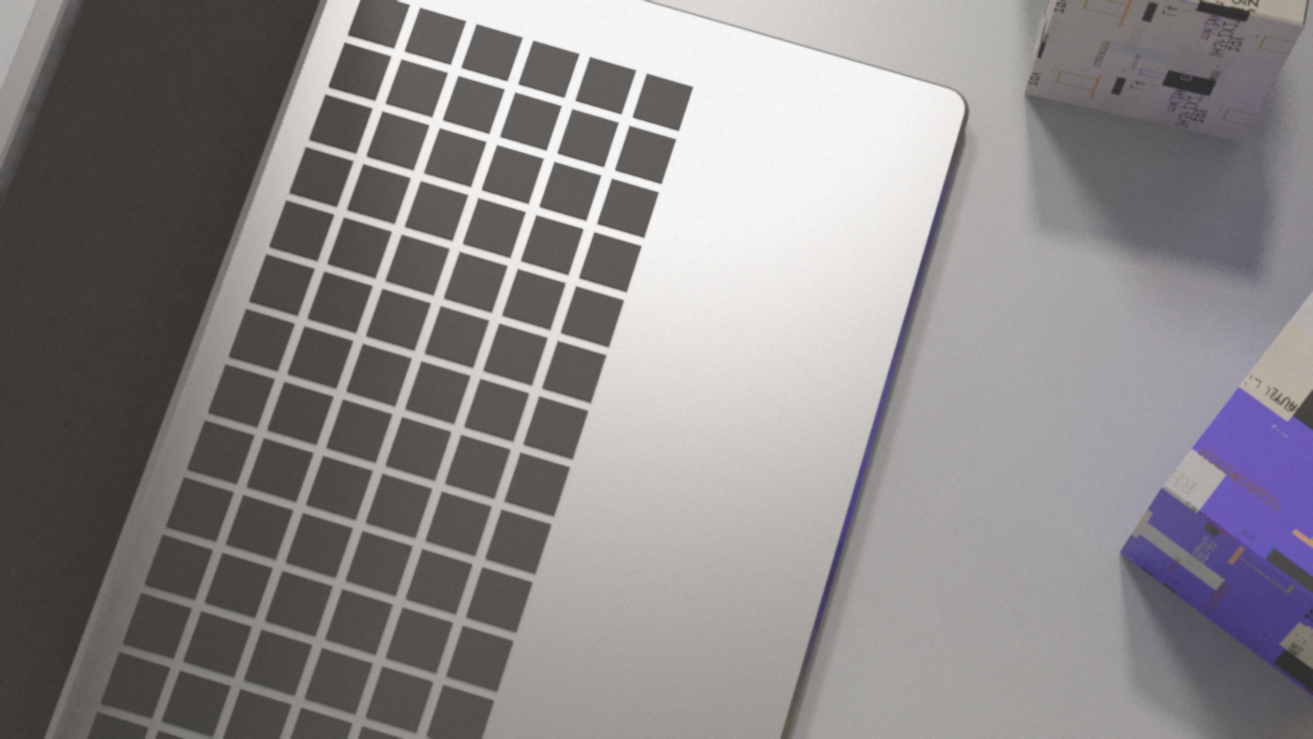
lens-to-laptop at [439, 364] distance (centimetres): 96.3
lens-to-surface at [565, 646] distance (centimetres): 93.5
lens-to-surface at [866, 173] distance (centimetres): 98.8
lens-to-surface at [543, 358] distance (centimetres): 96.4
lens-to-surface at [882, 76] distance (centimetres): 99.9
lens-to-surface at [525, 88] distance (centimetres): 99.4
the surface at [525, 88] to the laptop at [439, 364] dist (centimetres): 9.7
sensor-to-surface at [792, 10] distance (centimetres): 101.9
